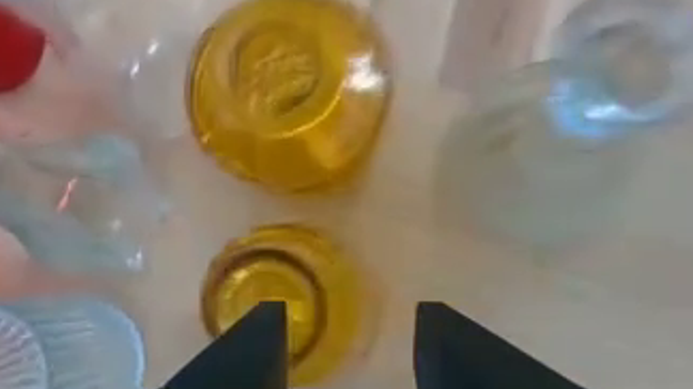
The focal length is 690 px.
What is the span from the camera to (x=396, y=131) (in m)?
0.314

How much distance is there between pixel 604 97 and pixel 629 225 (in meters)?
0.134

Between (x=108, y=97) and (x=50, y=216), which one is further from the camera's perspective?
(x=108, y=97)

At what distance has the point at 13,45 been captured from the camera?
1.012ft

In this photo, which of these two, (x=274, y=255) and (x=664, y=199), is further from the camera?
(x=664, y=199)

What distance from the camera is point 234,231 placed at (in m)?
0.312

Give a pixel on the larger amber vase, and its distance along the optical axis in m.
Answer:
(291,88), 0.218 m

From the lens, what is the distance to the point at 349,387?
29.8cm

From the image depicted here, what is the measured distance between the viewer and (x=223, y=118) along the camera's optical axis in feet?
0.733

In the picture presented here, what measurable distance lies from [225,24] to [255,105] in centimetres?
3.3

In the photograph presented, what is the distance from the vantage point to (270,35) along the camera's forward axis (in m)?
0.222

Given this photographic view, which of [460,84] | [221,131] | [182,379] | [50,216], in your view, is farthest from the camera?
[460,84]

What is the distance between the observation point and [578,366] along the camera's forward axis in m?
0.293

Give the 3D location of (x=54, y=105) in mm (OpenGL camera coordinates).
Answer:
(-143, 43, -331)

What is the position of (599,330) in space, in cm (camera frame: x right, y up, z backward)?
(10.5, -5.7, -29.5)

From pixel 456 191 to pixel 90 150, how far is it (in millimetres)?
168

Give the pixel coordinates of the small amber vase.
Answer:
(276, 289)

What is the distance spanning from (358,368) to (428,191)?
0.273 feet

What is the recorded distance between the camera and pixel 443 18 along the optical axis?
36.7cm
